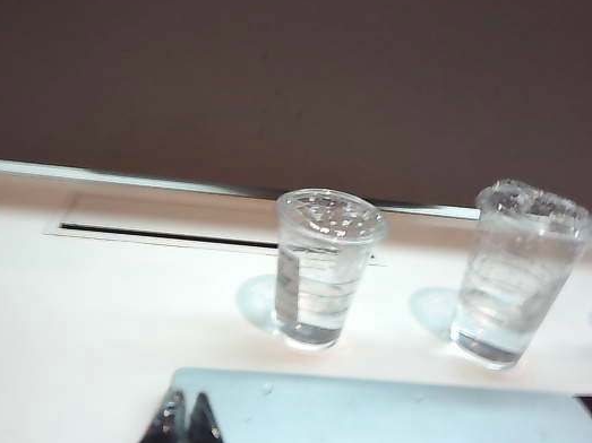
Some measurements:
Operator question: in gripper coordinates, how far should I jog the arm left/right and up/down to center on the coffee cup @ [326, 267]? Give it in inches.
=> Right: 3.0 in, then down: 6.6 in.
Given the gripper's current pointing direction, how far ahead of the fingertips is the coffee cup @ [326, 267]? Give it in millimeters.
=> 277 mm.
